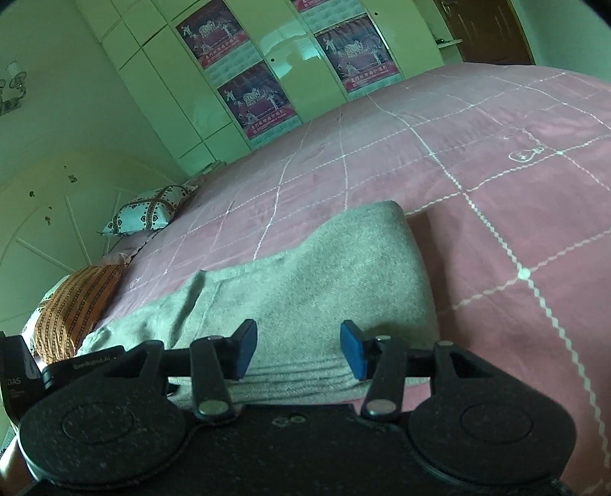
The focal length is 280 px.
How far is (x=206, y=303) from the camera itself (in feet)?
1.09

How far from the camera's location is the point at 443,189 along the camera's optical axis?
28.7 centimetres

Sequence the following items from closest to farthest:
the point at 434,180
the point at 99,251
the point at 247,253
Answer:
the point at 434,180, the point at 247,253, the point at 99,251

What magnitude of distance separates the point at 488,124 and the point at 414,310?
15.44 inches

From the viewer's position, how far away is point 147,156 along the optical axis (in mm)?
1691

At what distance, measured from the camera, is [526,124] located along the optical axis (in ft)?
0.93

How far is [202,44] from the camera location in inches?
56.04

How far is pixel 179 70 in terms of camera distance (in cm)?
153.6

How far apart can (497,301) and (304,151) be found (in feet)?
2.17

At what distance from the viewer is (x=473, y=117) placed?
1.271 ft

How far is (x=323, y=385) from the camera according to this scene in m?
0.15

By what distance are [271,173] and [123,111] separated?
165.9 centimetres

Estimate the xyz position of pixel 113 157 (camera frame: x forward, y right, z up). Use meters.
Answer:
(1.372, -1.119, 0.623)

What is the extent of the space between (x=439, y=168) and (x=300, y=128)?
0.98 m

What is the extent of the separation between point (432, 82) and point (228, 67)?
1.40 m

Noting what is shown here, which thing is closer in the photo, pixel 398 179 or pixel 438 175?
pixel 438 175

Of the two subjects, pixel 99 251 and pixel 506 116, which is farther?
pixel 99 251

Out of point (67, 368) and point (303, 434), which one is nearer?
point (303, 434)

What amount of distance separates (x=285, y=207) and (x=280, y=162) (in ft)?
1.00

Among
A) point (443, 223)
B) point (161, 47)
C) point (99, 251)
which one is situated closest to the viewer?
point (443, 223)

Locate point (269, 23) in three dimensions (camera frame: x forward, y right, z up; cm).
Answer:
(133.3, -19.3, 151.4)

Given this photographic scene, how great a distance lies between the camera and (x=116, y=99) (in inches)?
58.29

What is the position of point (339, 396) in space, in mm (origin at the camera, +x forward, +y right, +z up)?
(143, 22, -75)
